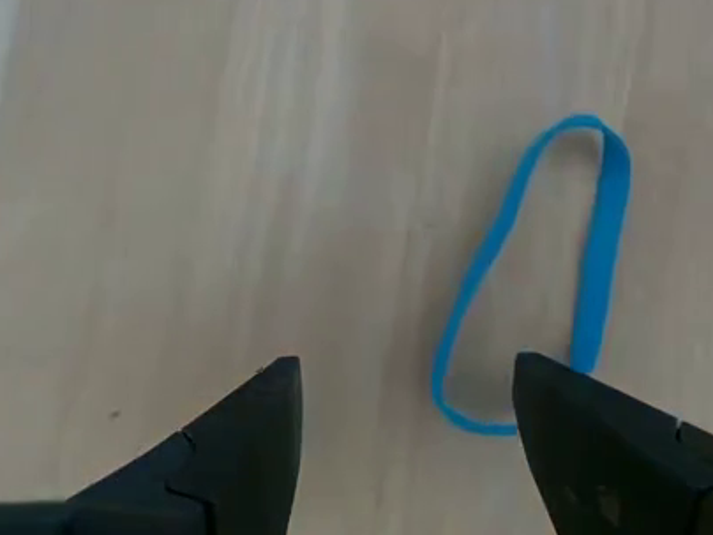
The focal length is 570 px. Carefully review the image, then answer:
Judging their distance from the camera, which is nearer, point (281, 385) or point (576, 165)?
point (281, 385)

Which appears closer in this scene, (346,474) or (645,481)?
(645,481)

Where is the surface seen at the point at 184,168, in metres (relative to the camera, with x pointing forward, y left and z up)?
(0.131, 0.040, 0.023)

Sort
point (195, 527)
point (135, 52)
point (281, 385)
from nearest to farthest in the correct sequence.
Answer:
point (195, 527) < point (281, 385) < point (135, 52)

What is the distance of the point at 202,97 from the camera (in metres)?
0.131

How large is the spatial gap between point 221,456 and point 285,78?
3.68 inches

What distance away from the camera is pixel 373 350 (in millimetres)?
135

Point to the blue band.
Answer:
(532, 276)

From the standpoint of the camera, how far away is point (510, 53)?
13.6 centimetres

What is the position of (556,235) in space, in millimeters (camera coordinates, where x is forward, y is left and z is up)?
(138, -48, 8)

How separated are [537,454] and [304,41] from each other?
0.101 meters

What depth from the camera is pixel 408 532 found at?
135 mm

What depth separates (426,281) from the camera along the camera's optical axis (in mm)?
135

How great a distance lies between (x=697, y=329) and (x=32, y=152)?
16.3 cm

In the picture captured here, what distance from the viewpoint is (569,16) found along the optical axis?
0.451 feet

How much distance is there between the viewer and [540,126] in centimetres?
13.7

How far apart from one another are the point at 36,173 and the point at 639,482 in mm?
131

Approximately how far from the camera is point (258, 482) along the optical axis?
7.4 centimetres
